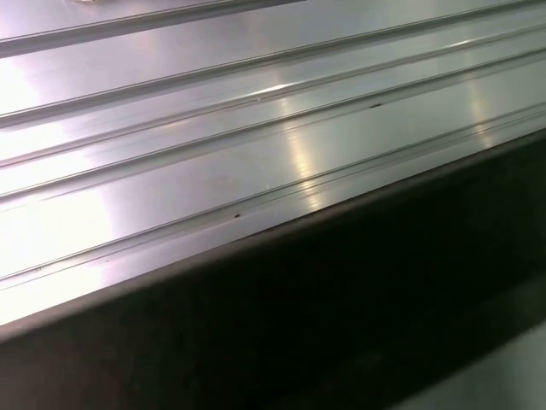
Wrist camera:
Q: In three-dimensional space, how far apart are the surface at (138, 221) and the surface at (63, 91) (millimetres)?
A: Approximately 81 mm.
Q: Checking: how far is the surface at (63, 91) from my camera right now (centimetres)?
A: It's roughly 18 cm from the lens.
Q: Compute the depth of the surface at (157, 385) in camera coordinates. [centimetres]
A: About 12 cm.
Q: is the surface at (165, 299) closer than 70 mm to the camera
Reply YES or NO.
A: NO
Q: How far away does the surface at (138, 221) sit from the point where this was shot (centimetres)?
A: I'd estimate 18 cm.
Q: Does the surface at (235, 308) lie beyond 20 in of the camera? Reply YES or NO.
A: NO
